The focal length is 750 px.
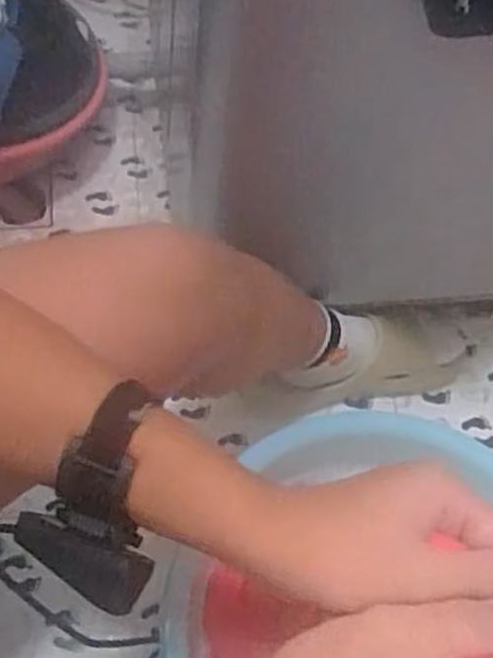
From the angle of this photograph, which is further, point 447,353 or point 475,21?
point 447,353

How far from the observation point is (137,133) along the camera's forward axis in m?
1.077

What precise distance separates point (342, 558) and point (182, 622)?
268 mm

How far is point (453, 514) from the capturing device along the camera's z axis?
34.3 cm

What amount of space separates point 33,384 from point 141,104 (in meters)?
0.795

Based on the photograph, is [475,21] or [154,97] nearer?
[475,21]

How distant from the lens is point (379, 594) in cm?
32.2

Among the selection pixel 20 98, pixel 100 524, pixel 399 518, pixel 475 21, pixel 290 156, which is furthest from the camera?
pixel 290 156

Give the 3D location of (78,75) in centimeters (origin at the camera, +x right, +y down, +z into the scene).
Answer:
(-20.9, -31.5, 91.0)

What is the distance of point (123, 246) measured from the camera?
459 millimetres

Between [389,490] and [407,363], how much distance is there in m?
0.572

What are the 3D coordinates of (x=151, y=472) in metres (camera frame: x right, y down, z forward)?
(-0.044, 0.067, 0.348)

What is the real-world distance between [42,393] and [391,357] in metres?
0.584

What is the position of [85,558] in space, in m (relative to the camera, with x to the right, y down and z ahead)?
(-0.081, 0.115, 0.376)

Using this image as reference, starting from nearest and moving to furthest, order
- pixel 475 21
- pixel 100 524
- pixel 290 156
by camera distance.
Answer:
pixel 100 524, pixel 475 21, pixel 290 156

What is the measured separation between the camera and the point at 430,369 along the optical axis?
0.910 m

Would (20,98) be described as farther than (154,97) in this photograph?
No

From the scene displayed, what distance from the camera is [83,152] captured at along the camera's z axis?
1025mm

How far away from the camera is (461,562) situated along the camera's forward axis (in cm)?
32.6

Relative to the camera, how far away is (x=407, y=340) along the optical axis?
899 millimetres

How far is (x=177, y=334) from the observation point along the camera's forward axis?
46.6 cm

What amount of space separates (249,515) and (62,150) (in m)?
0.798

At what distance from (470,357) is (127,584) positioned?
2.280 feet
